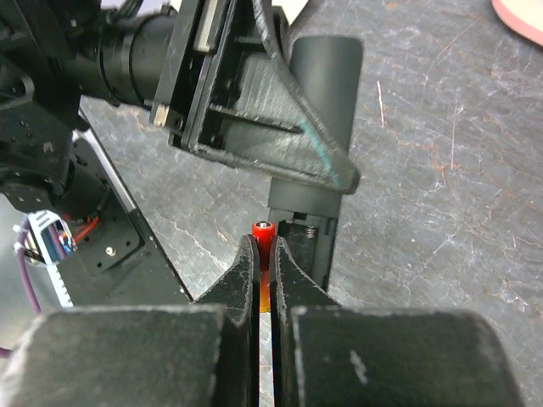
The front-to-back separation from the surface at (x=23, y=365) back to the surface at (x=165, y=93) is 13.2 cm.
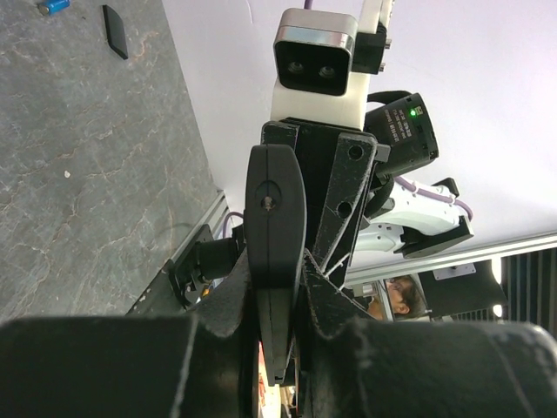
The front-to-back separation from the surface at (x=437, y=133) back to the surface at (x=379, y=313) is 33.5 cm.
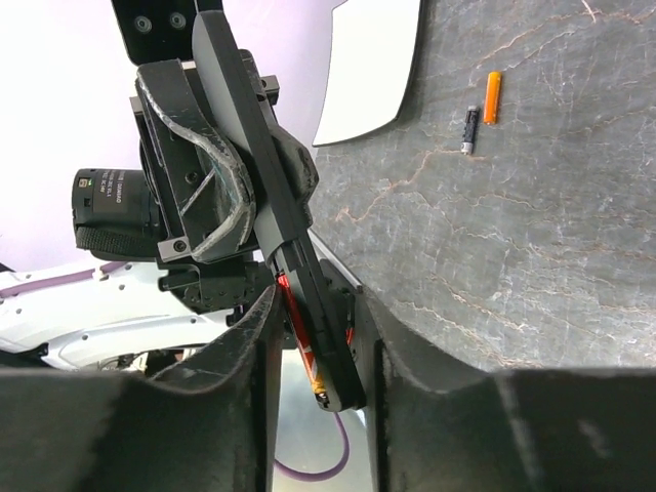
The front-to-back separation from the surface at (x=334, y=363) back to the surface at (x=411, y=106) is 32.3 cm.
